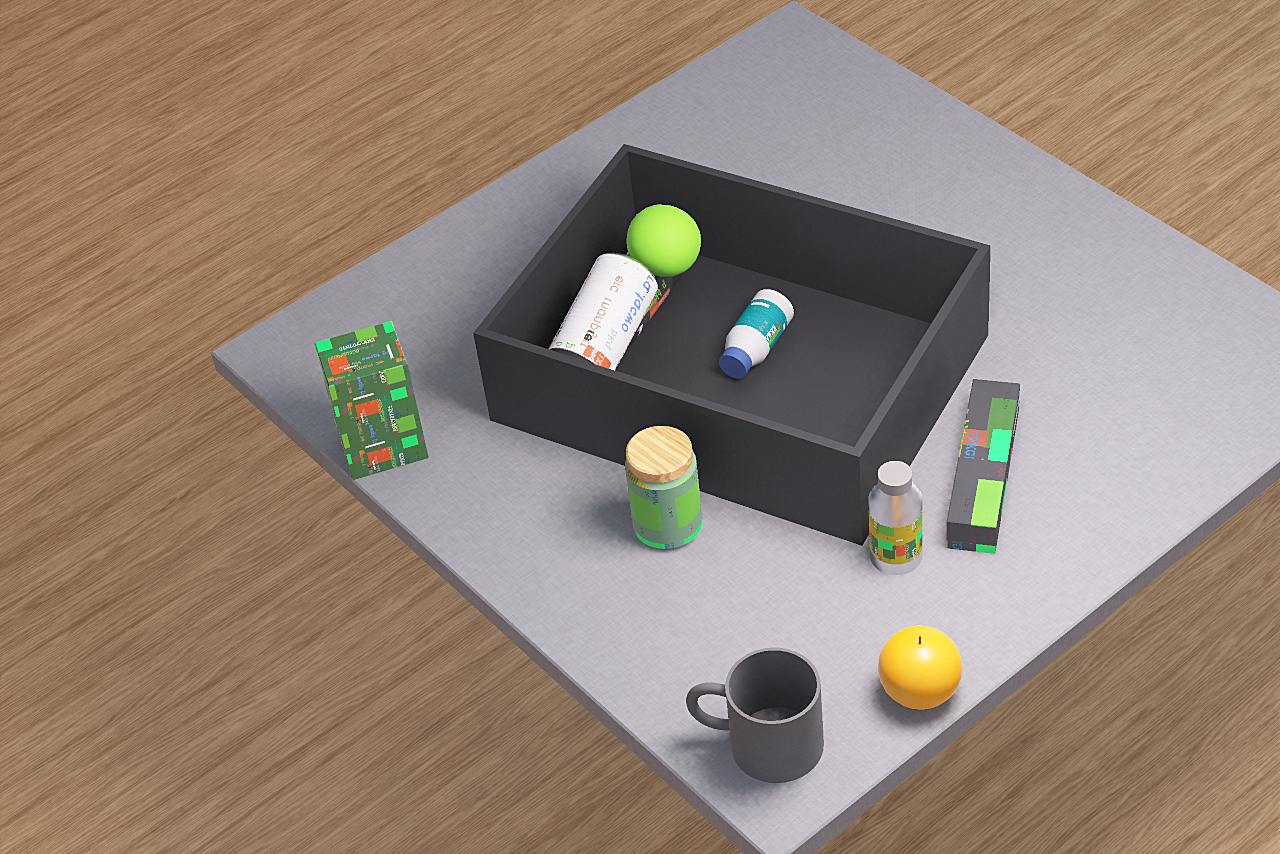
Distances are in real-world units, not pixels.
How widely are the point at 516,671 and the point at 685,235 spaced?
0.794 metres

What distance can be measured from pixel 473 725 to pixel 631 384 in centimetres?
79.5

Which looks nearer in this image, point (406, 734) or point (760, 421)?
point (760, 421)

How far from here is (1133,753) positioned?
8.920 feet

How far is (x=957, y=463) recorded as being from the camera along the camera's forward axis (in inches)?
85.65

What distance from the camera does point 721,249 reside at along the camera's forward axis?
2431mm

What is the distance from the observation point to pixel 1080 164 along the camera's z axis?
3.434 metres

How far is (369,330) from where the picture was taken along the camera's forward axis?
7.329 ft

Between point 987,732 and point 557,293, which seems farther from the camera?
point 987,732

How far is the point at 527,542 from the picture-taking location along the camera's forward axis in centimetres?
220.6

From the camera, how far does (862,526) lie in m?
2.150

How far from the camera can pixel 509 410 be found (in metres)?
2.292

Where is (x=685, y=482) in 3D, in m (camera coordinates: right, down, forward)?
(0.041, 0.050, 2.125)

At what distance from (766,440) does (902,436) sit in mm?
138

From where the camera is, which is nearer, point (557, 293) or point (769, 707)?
point (769, 707)

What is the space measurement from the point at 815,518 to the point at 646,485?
167 millimetres

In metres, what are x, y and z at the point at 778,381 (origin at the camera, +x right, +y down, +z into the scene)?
(0.136, -0.045, 2.318)
